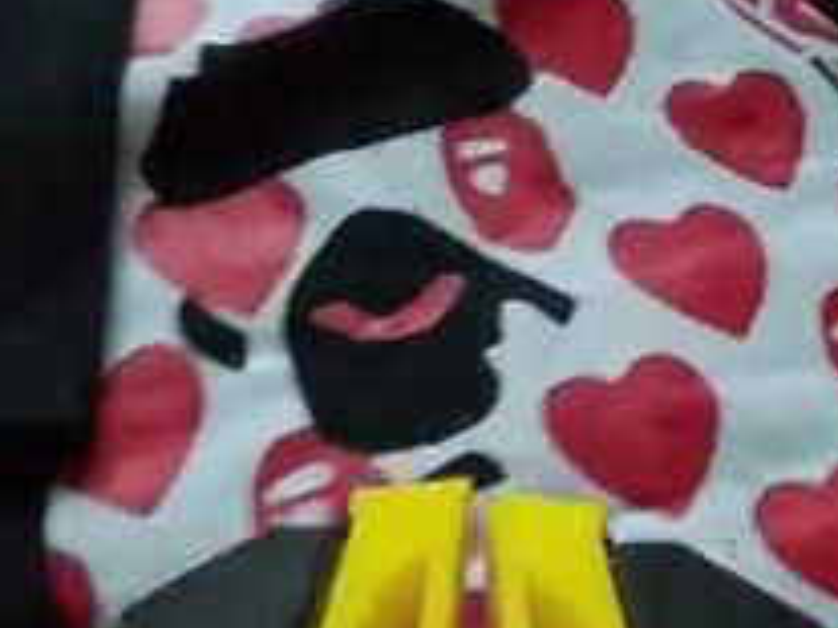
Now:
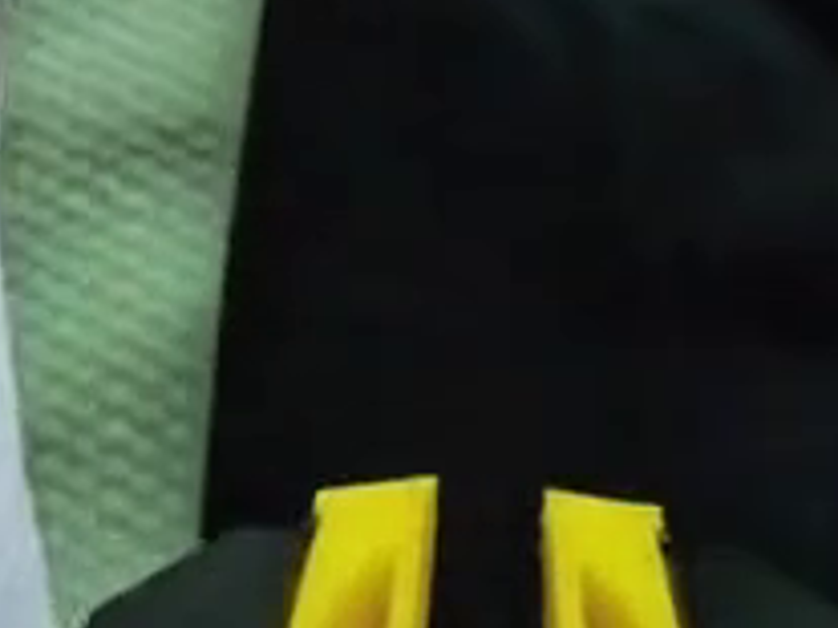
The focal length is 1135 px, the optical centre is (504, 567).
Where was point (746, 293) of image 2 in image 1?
out of view
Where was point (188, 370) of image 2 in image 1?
out of view
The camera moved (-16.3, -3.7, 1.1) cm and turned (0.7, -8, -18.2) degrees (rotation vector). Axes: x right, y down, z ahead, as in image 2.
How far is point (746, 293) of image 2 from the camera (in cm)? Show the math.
In image 1: out of view, so can't triangulate
Estimated depth: about 24.9 cm
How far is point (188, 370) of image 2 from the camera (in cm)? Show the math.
In image 1: out of view, so can't triangulate
Estimated depth: about 23.6 cm
